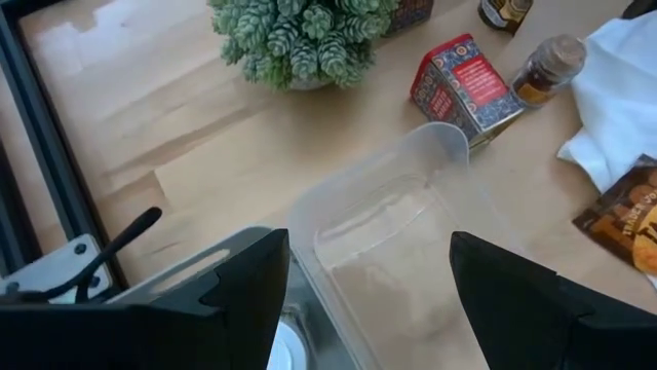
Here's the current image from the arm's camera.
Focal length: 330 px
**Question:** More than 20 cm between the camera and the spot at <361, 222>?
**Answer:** yep

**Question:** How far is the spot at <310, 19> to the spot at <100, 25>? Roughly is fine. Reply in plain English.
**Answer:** The distance of the spot at <310, 19> from the spot at <100, 25> is about 28 cm.

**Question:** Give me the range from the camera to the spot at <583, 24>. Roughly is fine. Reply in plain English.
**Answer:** In this image, the depth of the spot at <583, 24> is roughly 35 cm.

